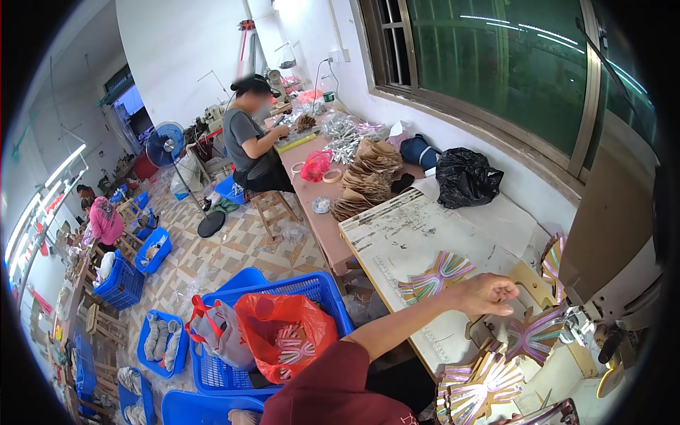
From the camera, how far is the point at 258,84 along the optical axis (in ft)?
3.482

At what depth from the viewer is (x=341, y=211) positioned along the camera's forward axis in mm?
715

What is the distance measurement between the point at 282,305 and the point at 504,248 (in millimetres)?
647

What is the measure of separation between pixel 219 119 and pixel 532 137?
2622 millimetres

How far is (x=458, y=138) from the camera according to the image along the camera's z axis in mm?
687

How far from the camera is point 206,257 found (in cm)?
168.7

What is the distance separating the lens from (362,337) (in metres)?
0.328

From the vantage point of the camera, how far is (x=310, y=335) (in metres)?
0.531

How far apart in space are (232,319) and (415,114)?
1.082m

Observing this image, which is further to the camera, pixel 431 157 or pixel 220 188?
pixel 220 188

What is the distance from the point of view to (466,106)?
2.071ft

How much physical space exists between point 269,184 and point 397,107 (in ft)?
2.977

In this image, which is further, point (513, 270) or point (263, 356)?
point (263, 356)

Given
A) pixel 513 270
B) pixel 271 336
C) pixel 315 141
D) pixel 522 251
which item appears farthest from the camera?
pixel 315 141

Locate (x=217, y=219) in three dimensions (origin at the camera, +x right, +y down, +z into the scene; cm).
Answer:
(-125.6, 3.4, 201.8)

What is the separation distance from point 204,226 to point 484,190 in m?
2.358

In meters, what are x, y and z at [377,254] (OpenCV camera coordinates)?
(0.100, 0.097, 0.533)

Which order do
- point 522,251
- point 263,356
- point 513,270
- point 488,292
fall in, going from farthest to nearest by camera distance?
point 263,356, point 522,251, point 513,270, point 488,292

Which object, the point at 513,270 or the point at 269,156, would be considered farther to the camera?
the point at 269,156

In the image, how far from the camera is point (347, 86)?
4.294 ft

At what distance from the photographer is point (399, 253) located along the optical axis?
1.709 feet

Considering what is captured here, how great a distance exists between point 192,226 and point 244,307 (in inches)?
80.35

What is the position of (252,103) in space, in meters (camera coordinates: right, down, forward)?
(-0.523, -0.686, 1.118)
